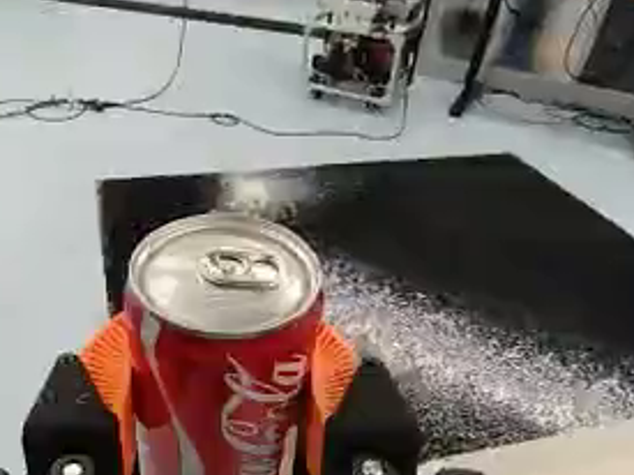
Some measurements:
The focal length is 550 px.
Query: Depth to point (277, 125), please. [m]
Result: I'd estimate 2.698 m.
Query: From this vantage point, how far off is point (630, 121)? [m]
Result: 3.372 m from the camera.
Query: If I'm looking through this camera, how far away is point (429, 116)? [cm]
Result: Somewhere near 308.1 cm.
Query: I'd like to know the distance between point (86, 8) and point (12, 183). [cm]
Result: About 287.7 cm.
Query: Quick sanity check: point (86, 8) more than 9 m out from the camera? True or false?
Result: false
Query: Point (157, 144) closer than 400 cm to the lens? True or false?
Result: true
